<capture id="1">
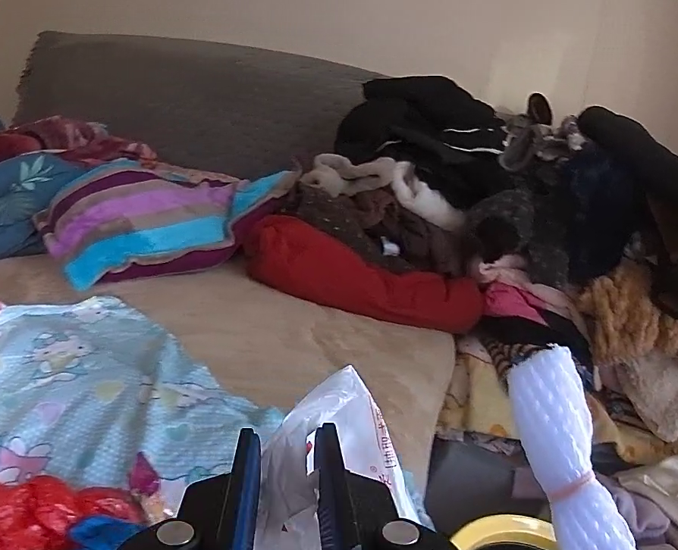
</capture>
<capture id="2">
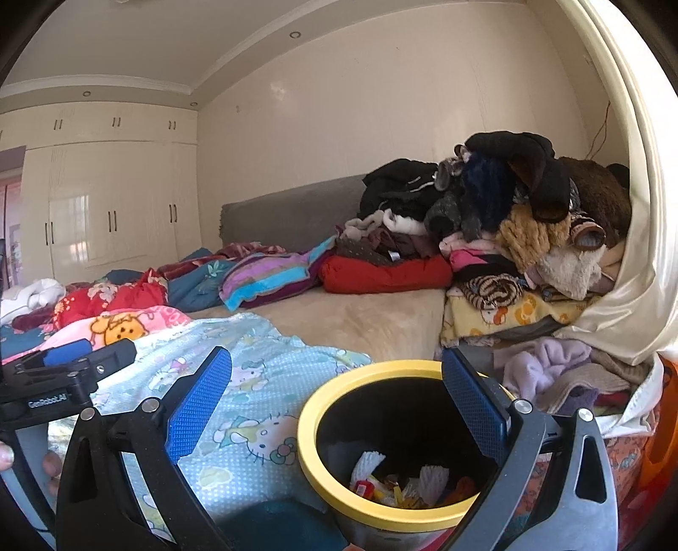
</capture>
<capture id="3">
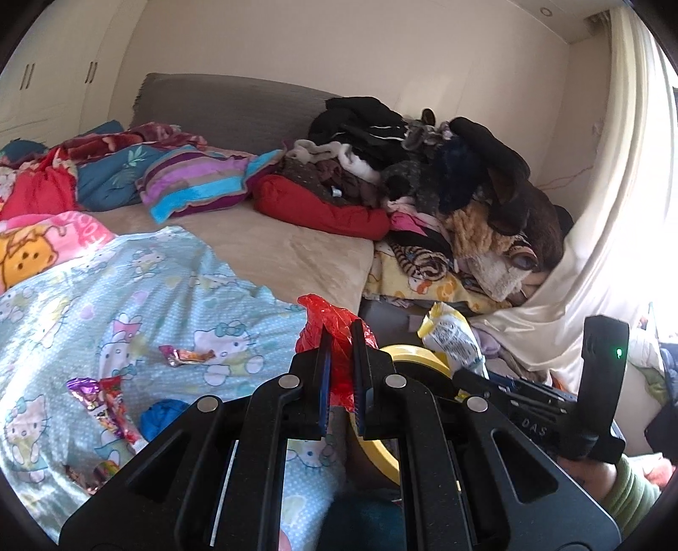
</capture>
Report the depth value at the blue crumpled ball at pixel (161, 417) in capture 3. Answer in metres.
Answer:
About 0.192 metres.
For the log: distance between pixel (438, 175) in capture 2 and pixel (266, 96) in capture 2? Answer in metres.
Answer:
About 2.117 metres.
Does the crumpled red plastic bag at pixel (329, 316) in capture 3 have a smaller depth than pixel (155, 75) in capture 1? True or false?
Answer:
True.
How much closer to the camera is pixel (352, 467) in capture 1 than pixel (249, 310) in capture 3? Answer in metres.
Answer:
0.306 metres.
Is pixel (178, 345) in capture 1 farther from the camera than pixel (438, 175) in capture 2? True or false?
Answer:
False.
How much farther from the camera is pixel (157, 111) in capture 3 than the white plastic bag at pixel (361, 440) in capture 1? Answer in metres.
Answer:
1.201 metres.
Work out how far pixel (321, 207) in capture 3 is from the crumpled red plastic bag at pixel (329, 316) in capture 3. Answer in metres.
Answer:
About 0.810 metres.
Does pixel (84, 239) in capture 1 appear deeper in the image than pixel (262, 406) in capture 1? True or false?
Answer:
True.
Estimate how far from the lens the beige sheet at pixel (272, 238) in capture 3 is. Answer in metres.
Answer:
About 0.745 metres.
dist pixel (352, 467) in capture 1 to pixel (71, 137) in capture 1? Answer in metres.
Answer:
About 1.448 metres.
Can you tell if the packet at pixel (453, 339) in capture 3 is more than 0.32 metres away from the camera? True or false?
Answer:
False.
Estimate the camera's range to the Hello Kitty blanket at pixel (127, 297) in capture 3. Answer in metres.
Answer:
About 0.326 metres.
